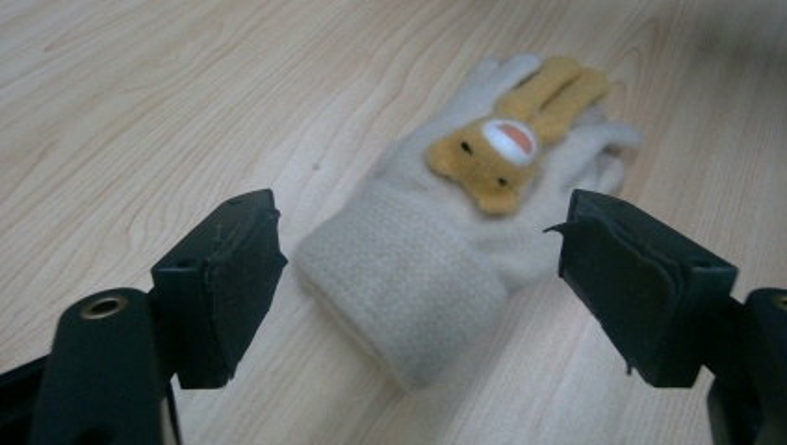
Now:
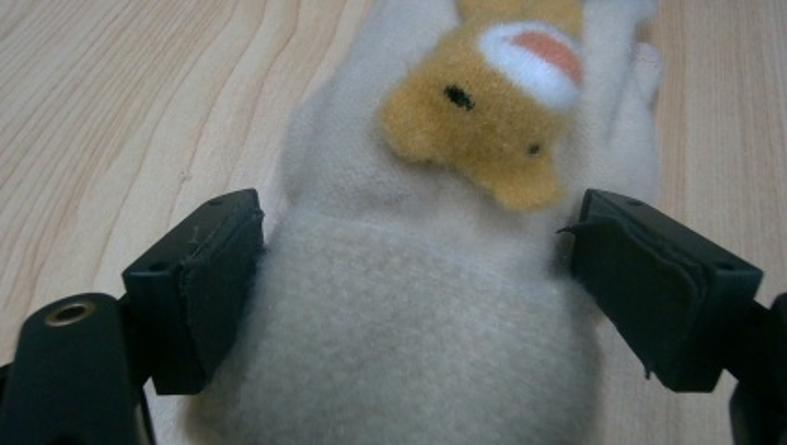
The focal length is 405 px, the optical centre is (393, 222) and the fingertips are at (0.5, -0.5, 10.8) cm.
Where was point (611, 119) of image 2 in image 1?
[570, 183]
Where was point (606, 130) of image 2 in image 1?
[564, 187]
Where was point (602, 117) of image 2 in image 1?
[563, 179]
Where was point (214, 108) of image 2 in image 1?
[340, 130]
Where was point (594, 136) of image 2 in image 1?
[554, 187]
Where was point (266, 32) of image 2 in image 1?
[382, 89]
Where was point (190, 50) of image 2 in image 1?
[333, 89]
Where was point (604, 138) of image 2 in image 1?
[561, 190]
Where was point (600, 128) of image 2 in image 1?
[560, 184]
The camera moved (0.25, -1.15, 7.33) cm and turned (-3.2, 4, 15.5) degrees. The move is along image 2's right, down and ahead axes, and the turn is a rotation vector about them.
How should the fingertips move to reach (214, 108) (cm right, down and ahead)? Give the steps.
Match in image 1: (340, 130)
Lens distortion: small
Corrected for the turn = (340, 130) rotated by (3.2, -4, -15.5) degrees = (284, 127)
Disparity in x = 284 - 214 = 70 px
Pixels from centre = 284 - 393 = -109 px
Depth = (focal length * move right - pixels from centre * move ahead) / disparity = (405 * 0.25 - (-109) * 7.33) / 70 = (101.25 - (-798.97)) / 70 = 900.22 / 70 = 12.9 cm
Right of the camera = (x - centre x) * depth / focal length = (214 - 393) * 12.9 / 405 = -5.7 cm
Down from the camera = (y - centre y) * depth / focal length = (108 - 222) * 12.9 / 405 = -3.6 cm
Offset = (right, down, depth) - fingertips = (-5.7, -3.6, 12.9) - (0.5, -0.5, 10.8) = (-6.2, -3.1, 2.1) cm
Is that point where the fingertips would close? no
